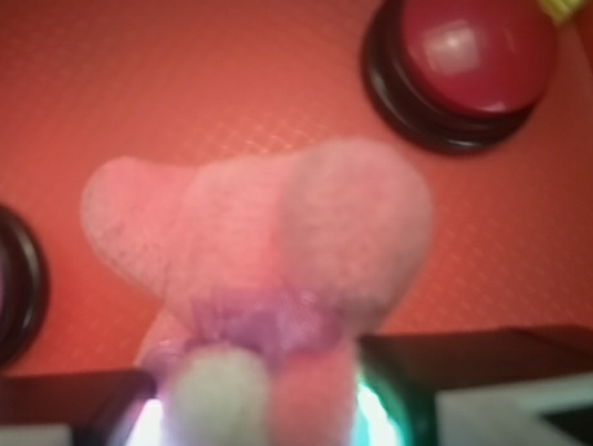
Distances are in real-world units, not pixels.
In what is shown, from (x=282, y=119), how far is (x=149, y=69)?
69mm

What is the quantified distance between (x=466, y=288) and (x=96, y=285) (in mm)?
174

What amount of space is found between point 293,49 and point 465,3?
0.078 meters

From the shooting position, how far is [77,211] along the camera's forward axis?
189 millimetres

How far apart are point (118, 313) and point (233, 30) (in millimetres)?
146

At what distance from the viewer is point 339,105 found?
210mm

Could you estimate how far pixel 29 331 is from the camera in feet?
0.573

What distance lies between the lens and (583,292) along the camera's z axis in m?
0.216

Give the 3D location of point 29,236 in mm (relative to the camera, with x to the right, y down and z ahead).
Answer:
(-121, 6, 182)

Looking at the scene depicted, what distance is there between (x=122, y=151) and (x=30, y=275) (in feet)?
0.229

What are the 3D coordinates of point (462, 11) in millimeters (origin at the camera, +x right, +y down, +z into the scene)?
(70, -89, 185)

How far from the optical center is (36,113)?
192mm

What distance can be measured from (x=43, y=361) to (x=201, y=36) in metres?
0.171

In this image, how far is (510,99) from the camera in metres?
0.188

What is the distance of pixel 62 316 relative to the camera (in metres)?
0.183

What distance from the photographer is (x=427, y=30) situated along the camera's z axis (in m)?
0.184

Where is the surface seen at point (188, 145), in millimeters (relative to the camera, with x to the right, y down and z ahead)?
(-51, -36, 199)

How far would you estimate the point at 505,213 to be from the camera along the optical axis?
0.215 metres
